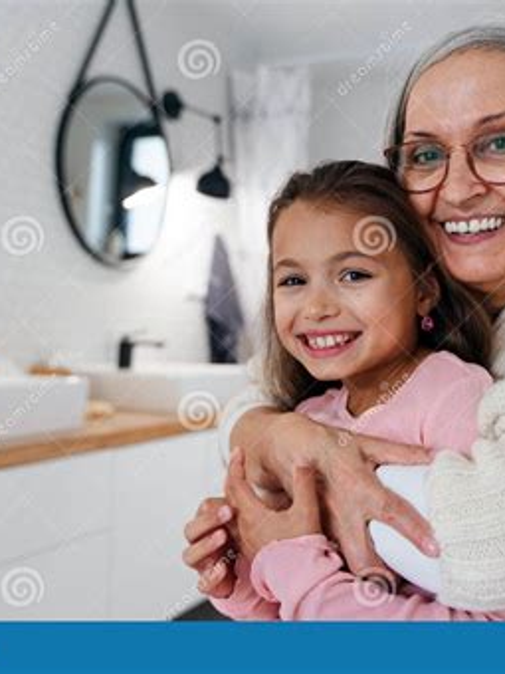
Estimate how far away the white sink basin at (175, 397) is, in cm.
154.4
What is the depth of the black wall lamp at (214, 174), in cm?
160.6
